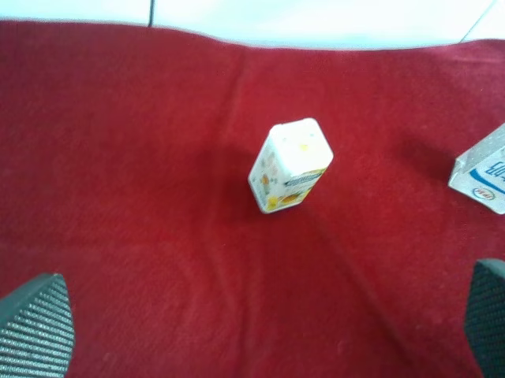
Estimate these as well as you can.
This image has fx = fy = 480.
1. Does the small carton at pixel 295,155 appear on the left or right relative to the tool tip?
Easy: right.
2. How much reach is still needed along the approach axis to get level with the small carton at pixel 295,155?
It's 25.4 centimeters.
